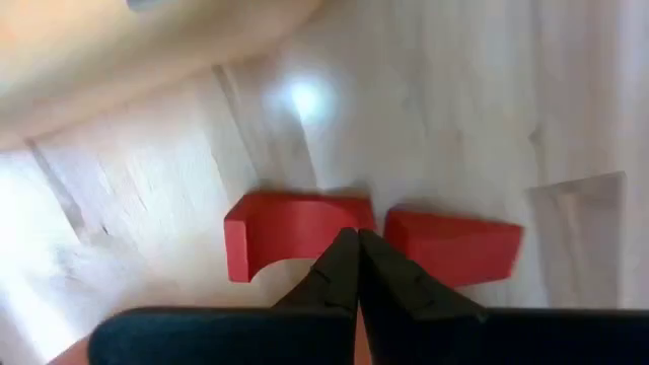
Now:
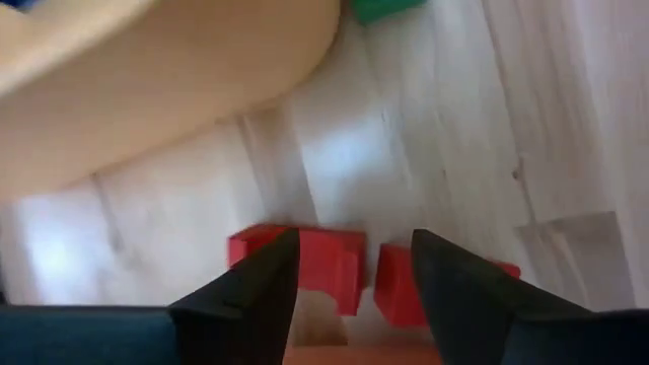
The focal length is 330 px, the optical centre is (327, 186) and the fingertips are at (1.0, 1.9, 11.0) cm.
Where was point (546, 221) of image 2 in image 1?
[556, 183]
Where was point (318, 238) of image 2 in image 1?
[321, 208]
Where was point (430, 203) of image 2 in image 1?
[442, 164]
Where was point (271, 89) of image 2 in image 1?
[266, 34]
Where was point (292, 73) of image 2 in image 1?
[290, 15]
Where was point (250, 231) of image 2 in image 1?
[244, 205]
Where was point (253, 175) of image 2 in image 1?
[239, 136]
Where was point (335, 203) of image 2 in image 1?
[337, 166]
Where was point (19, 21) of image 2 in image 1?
out of view
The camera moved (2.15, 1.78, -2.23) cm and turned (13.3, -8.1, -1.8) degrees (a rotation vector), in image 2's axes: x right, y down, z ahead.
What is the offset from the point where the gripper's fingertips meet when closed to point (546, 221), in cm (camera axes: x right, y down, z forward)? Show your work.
Same point in image 1: (556, 183)
Lens distortion: small
Without the rotation = (556, 183) rotated by (-13.3, 8.1, 1.8) degrees = (641, 275)
Parallax in x = 641 - 546 = 95 px
Pixels from centre = 641 - 327 = 314 px
Depth = (focal length * move right - pixels from centre * move ahead) / parallax = (330 * 2.15 - 314 * (-2.23)) / 95 = (709.5 - (-700.22)) / 95 = 1409.72 / 95 = 14.8 cm
Right of the camera: about 10.0 cm
Down from the camera: about 1.6 cm
Offset = (right, down, depth) - fingertips = (10.0, 1.6, 14.8) - (1.0, 1.9, 11.0) = (9.0, -0.3, 3.8) cm
Would closing now pinch that exact spot? no
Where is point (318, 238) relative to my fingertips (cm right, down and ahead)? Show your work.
Same point in image 1: (321, 208)
Lens distortion: small
Without the rotation = (321, 208) rotated by (-13.3, 8.1, 1.8) degrees = (367, 289)
Parallax in y = 289 - 238 = 51 px
Pixels from centre = 289 - 186 = 103 px
Depth = (focal length * move down - pixels from centre * move ahead) / parallax = (330 * 1.78 - 103 * (-2.23)) / 51 = (587.4 - (-229.69)) / 51 = 817.09 / 51 = 16.0 cm
Right of the camera = (x - centre x) * depth / focal length = (318 - 327) * 16.0 / 330 = -0.4 cm
Down from the camera = (y - centre y) * depth / focal length = (238 - 186) * 16.0 / 330 = 2.5 cm
Offset = (right, down, depth) - fingertips = (-0.4, 2.5, 16.0) - (1.0, 1.9, 11.0) = (-1.4, 0.6, 5.0) cm
Would closing now pinch that exact spot? no
